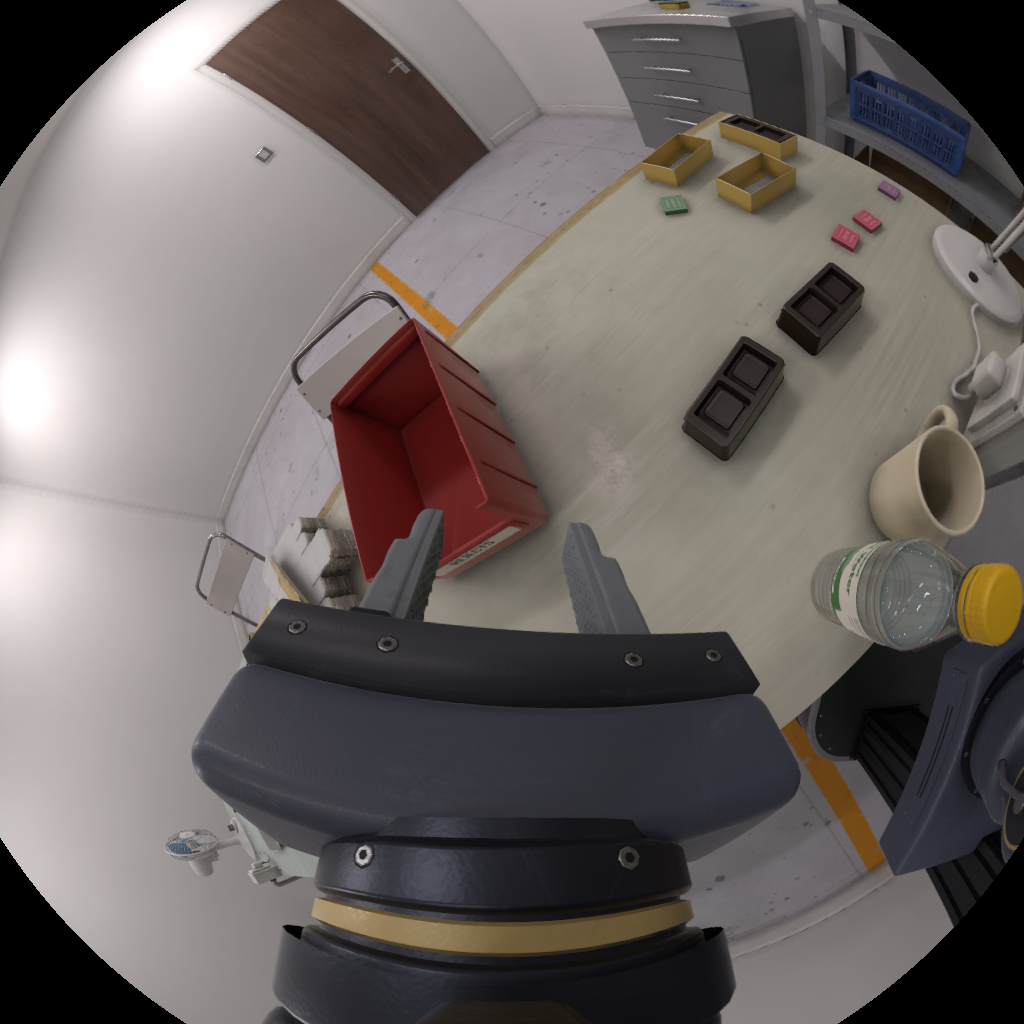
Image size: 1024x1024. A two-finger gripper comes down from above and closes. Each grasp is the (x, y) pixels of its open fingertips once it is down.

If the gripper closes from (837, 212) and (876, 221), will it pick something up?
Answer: No

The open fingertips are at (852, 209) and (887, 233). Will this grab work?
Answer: Yes

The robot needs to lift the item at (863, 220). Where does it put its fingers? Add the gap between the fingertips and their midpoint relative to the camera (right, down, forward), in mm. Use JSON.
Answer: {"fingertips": [[852, 210], [881, 238]], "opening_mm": 59, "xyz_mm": [458, -372, 196]}

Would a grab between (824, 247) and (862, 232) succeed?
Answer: Yes

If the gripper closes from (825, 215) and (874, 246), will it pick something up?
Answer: No

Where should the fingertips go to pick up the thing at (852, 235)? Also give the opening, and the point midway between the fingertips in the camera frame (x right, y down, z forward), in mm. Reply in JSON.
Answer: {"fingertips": [[827, 229], [863, 249]], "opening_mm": 54, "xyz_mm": [407, -332, 218]}

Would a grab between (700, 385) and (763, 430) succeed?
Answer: Yes

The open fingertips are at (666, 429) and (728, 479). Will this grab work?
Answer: No

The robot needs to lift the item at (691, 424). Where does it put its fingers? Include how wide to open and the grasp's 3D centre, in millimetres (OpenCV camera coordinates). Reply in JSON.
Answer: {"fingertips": [[704, 379], [766, 423]], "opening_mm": 73, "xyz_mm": [208, -104, 286]}

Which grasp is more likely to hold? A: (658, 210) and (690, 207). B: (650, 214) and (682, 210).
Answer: A

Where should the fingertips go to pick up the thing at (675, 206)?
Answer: [[654, 209], [692, 204]]

